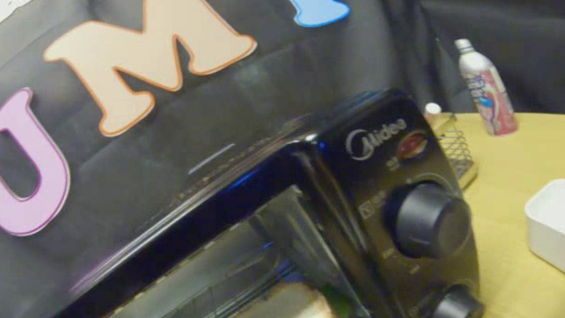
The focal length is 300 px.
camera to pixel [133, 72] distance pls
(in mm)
Approx. 523 mm
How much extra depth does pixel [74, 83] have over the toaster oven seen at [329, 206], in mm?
Approx. 383 mm
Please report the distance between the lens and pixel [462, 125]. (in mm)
Approx. 548 mm
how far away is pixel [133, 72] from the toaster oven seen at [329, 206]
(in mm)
Approx. 569 mm
